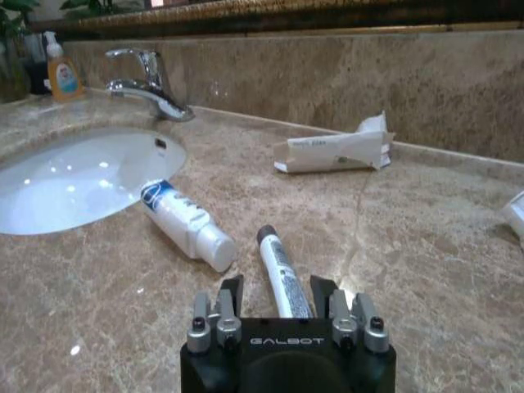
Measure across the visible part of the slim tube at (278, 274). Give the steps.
True span: about 2.2 cm
Opposite edges: (269, 278), (293, 269)
Span in the image = sqrt((293 - 269)^2 + (278 - 269)^2) = 26 px
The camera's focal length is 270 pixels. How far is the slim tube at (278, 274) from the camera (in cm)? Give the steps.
Distance = focal length * true span / span in the image = 270 * 2.2 / 26 = 22.8 cm
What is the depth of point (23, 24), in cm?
99.6
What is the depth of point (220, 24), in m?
0.546
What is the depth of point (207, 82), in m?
0.614
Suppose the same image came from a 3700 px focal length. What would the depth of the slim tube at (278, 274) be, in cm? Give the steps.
Distance = focal length * true span / span in the image = 3700 * 2.2 / 26 = 313.1 cm
